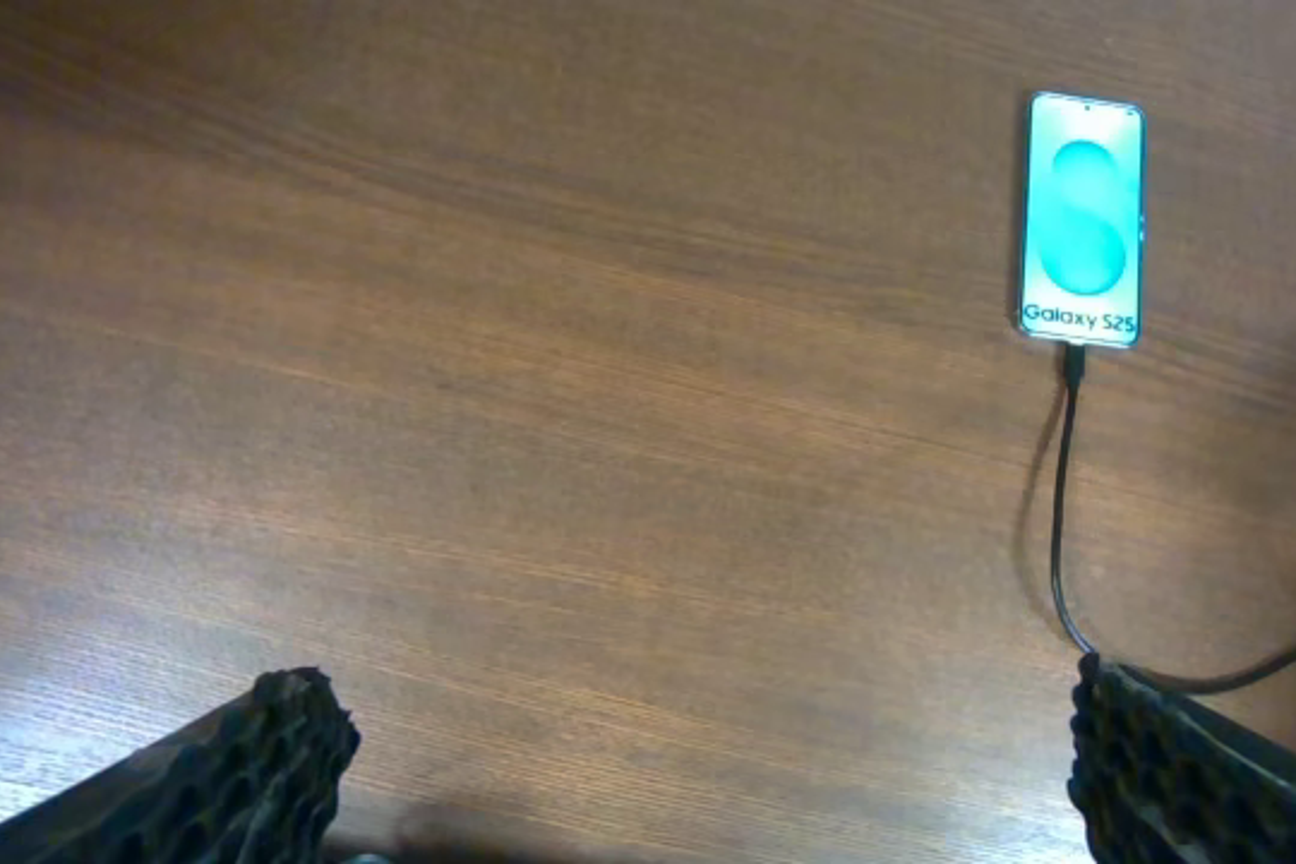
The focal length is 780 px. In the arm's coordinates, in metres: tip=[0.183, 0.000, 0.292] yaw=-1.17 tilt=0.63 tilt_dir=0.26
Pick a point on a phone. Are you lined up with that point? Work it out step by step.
Phone: pixel (1086, 219)
Going straight down, the gripper lands at: (652, 597)
Error right in the picture ≈ 0.242 m
Error up in the picture ≈ 0.211 m
Picture right, in the arm's axes = (cos(yaw), sin(yaw)) = (cos(-1.17), sin(-1.17)) = (0.390, -0.921)
Picture up, in the arm's axes = (-sin(yaw), cos(yaw)) = (0.921, 0.390)
Move = error right * picture right + error up * picture up = 0.242 * (0.390, -0.921) + 0.211 * (0.921, 0.390) = (0.289, -0.141) m
Target = tip + move = (0.183, 0.000) + (0.289, -0.141) = (0.472, -0.141) m
Distance to move = sqrt(0.289^2 + (-0.141)^2) = 0.322 m
Lined up (within 0.02 m)? 0.322 >= 0.02, so no
